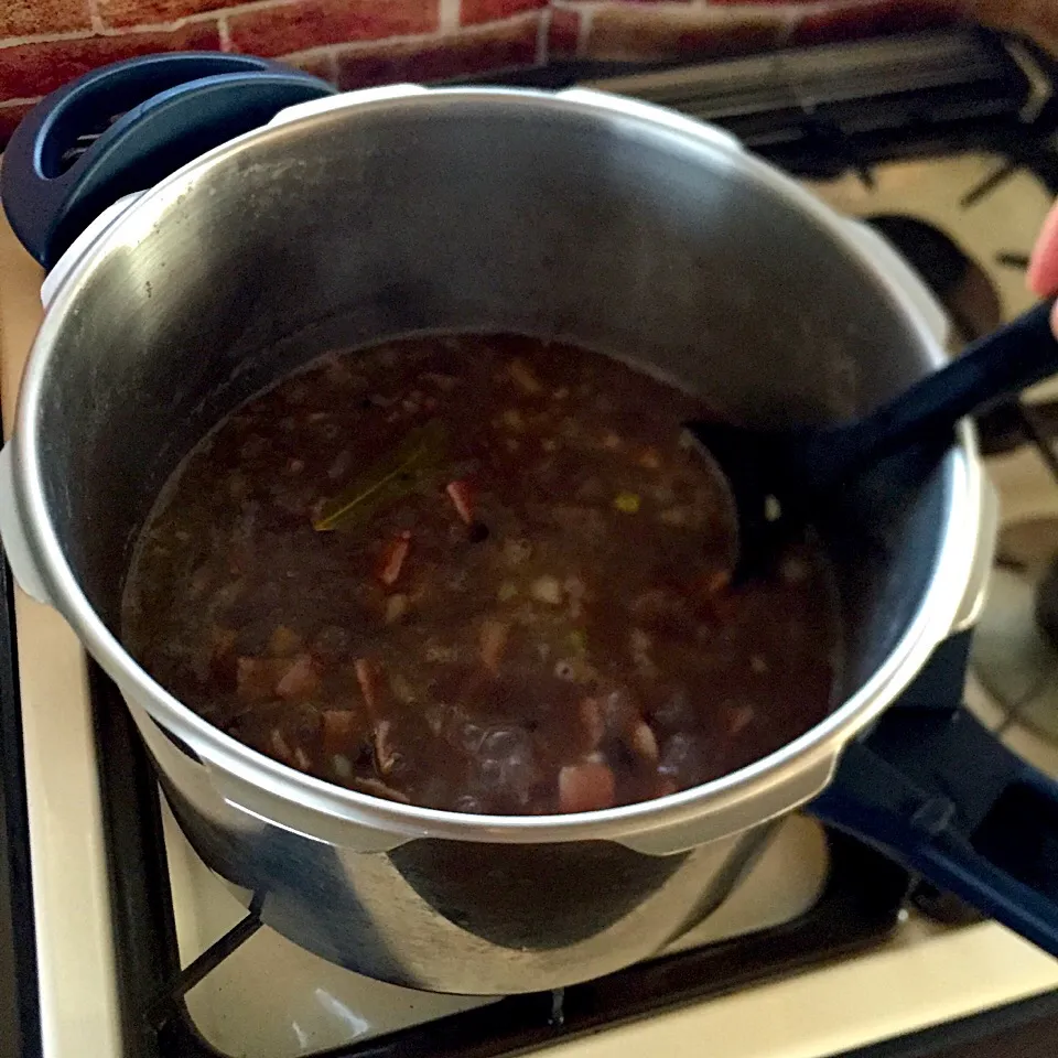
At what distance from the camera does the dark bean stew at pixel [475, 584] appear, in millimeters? About 559 millimeters.
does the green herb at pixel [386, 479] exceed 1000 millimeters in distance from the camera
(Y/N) N.
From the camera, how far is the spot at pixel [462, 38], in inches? About 25.1 inches.
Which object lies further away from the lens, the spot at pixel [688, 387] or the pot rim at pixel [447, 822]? The spot at pixel [688, 387].
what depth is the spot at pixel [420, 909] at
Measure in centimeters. About 43.9 centimeters.
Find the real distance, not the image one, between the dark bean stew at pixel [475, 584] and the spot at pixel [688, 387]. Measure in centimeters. About 11.6 centimeters.
